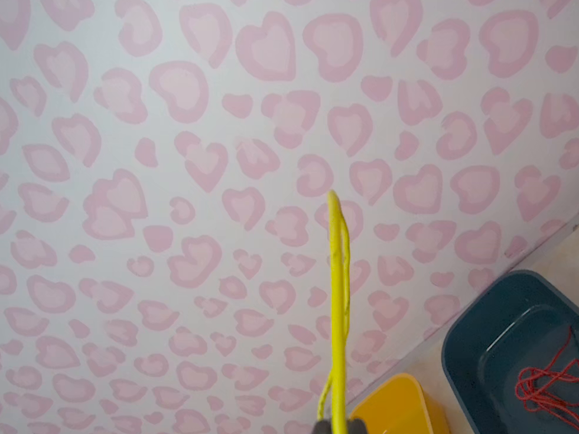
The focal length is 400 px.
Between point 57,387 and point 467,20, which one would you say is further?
point 57,387

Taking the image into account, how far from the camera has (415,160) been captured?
0.519 meters

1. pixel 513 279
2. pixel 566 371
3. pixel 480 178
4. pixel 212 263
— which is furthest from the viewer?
pixel 212 263

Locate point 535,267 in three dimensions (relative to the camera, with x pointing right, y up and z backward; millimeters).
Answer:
(351, -68, -525)

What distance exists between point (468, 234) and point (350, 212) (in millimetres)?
180

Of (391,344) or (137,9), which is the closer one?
(137,9)

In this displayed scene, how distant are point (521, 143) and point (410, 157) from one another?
0.149m

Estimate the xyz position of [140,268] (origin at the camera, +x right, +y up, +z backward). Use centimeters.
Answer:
(-22.2, -7.5, -64.0)

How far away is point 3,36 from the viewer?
1.658ft

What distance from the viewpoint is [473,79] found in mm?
465

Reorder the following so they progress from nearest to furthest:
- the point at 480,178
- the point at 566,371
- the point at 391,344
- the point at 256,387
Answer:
1. the point at 566,371
2. the point at 480,178
3. the point at 391,344
4. the point at 256,387

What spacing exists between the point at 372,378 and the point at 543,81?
528 millimetres

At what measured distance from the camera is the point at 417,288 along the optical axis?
0.614m

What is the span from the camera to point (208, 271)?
632mm

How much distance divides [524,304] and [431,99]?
0.278m

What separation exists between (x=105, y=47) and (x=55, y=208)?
0.234 meters

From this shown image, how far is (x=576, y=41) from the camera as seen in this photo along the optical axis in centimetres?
43.4

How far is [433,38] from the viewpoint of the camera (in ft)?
1.472

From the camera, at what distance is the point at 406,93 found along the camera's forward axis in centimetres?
48.1

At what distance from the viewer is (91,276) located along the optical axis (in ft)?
2.144

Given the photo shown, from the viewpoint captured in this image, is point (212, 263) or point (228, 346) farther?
point (228, 346)

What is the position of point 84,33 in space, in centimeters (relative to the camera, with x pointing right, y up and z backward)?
(-23.4, 20.0, -49.4)

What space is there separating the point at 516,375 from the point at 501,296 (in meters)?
0.092
